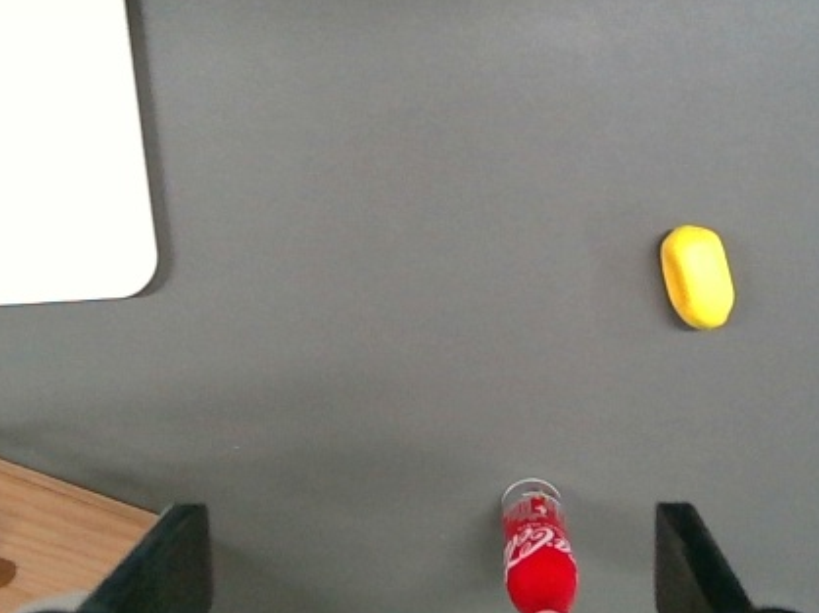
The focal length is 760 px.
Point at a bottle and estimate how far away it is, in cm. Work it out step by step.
Location: (537, 557)
Edge pixels: (505, 577), (577, 570)
Size in the image = √((577 - 505)² + (577 - 570)²) = 72 px
Actual size ≈ 5.0 cm
Distance from the camera = focal length · actual size / size in the image = 760 · 5.0 / 72 = 52.8 cm
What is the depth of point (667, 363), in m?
0.624
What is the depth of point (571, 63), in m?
0.589
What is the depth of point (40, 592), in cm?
51.8
